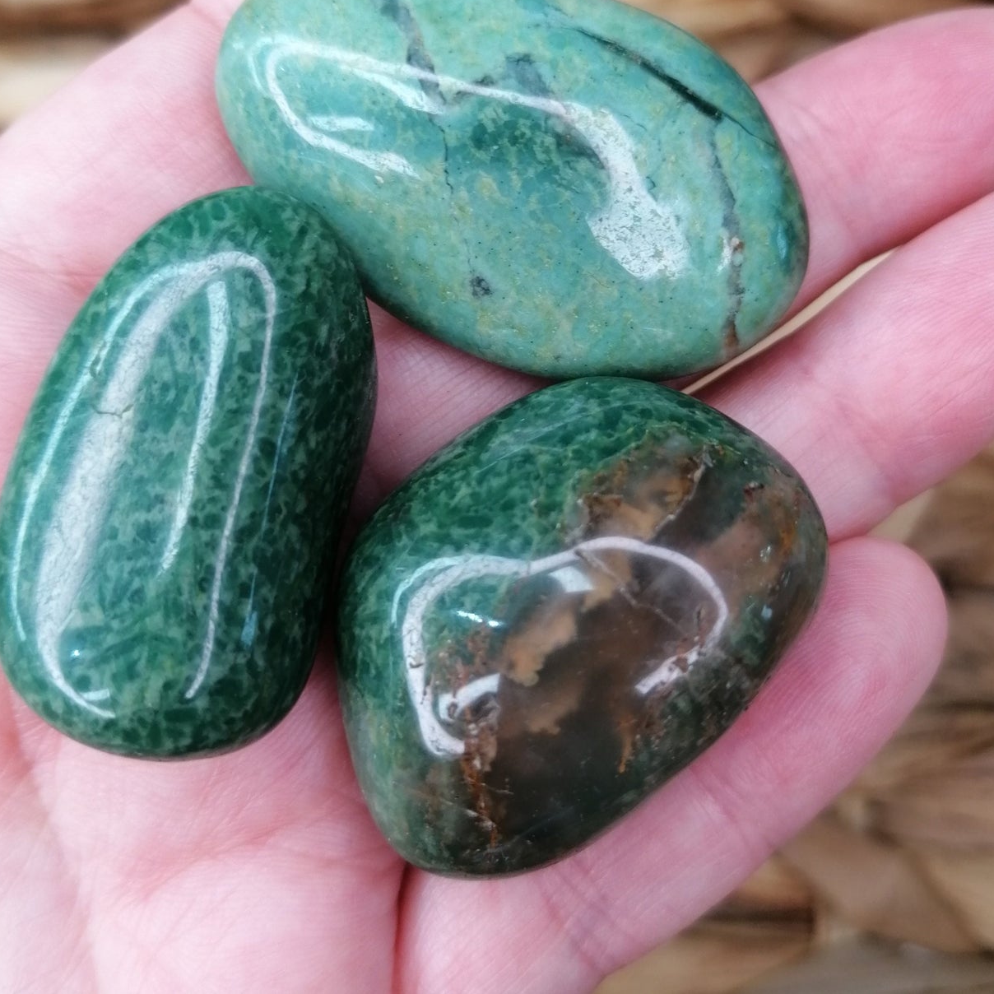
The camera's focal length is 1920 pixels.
Which is closest to the camera between the surface at (x=183, y=728) and the surface at (x=864, y=67)? surface at (x=183, y=728)
What's the depth of the green stone with brown inclusion @ (x=566, y=617) in this frame? Answer in cm. 15.7
Roughly how far is the green stone with brown inclusion @ (x=566, y=617) from the teal green stone @ (x=517, y=155) in the actual scene? Answer in cm. 4.3
If you measured straight from the surface at (x=183, y=728) to the surface at (x=448, y=527) with a ruler, what would you get? Answer in cm. 2.7
Depth reading at the surface at (x=448, y=527)? Answer in cm. 16.1
Any idea how far the surface at (x=864, y=67) is from the surface at (x=470, y=702)? Answer in cm. 7.9
